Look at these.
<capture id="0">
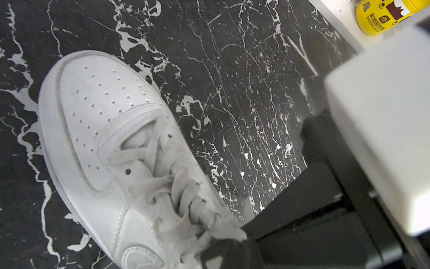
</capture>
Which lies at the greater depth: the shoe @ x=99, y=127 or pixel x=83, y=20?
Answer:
pixel x=83, y=20
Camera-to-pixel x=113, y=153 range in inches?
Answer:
6.1 inches
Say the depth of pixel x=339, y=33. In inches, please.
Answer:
15.7 inches
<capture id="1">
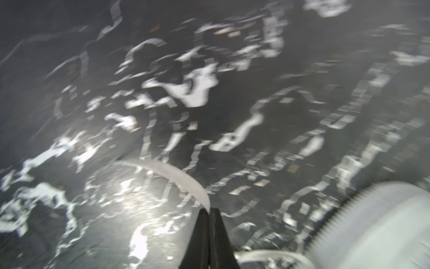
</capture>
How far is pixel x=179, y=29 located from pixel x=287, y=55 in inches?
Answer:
3.9 inches
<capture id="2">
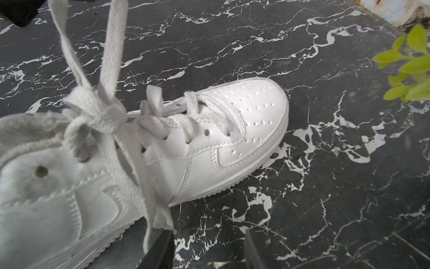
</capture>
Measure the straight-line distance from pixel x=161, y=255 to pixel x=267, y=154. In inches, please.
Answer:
4.4 inches
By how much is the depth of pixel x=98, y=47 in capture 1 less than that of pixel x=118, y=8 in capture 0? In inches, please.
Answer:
5.2 inches
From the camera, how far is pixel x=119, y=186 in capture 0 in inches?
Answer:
6.2 inches
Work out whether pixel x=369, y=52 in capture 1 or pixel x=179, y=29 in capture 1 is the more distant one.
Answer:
pixel x=369, y=52 in capture 1
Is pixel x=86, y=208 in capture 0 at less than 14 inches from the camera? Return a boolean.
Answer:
true
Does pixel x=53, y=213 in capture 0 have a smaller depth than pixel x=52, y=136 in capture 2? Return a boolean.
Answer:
false
